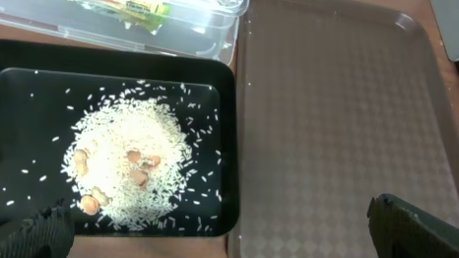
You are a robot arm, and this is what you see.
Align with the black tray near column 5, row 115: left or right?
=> Left.
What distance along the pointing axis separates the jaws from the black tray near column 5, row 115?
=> 0.217 m.
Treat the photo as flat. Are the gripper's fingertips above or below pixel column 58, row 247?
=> Above.
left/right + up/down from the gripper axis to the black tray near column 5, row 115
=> 0.221 m to the left, 0.087 m down.
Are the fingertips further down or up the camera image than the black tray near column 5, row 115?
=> Down.
